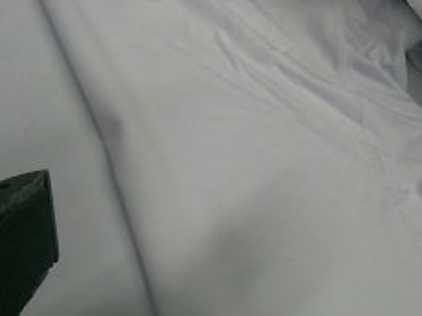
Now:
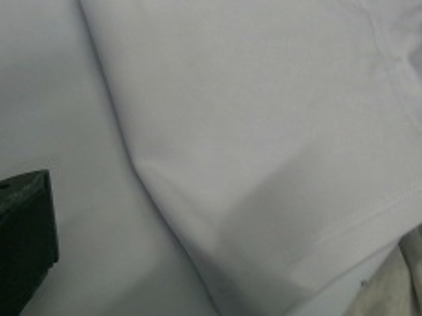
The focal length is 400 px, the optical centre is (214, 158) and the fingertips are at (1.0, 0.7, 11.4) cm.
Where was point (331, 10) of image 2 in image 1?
[341, 149]
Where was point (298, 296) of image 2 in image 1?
out of view
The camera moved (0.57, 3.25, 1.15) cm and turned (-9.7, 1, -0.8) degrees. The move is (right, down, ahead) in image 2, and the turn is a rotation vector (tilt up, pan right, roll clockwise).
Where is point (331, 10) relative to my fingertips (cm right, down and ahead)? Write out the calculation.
Match in image 1: (341, 149)
Lens distortion: small
Corrected for the turn = (341, 149) rotated by (9.7, -1, 0.8) degrees = (336, 82)
Disparity in y = 82 - 10 = 72 px
Pixels from centre = 82 - 158 = -76 px
Depth = (focal length * move down - pixels from centre * move ahead) / disparity = (400 * 3.25 - (-76) * 1.15) / 72 = (1300 - (-87.4)) / 72 = 1387.4 / 72 = 19.3 cm
Right of the camera = (x - centre x) * depth / focal length = (331 - 214) * 19.3 / 400 = 5.6 cm
Down from the camera = (y - centre y) * depth / focal length = (10 - 158) * 19.3 / 400 = -7.1 cm
Offset = (right, down, depth) - fingertips = (5.6, -7.1, 19.3) - (1.0, 0.7, 11.4) = (4.6, -7.8, 7.9) cm
Between the fingers? no
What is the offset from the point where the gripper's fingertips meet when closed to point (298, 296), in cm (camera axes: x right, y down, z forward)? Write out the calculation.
Match in image 1: out of view, so can't triangulate
Estimated depth ≈ 12.7 cm
Right of the camera = (x - centre x) * depth / focal length = (298 - 214) * 12.7 / 400 = 2.7 cm
Down from the camera = (y - centre y) * depth / focal length = (296 - 158) * 12.7 / 400 = 4.4 cm
Offset = (right, down, depth) - fingertips = (2.7, 4.4, 12.7) - (1.0, 0.7, 11.4) = (1.7, 3.7, 1.3) cm
Between the fingers? no
